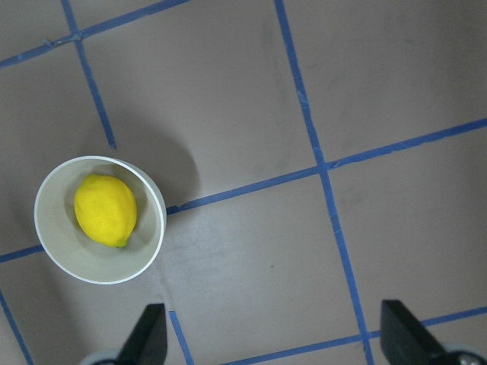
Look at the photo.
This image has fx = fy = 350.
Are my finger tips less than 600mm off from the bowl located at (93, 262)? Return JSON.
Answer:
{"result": true}
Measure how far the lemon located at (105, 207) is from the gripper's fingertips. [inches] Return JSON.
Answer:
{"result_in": 11.8}
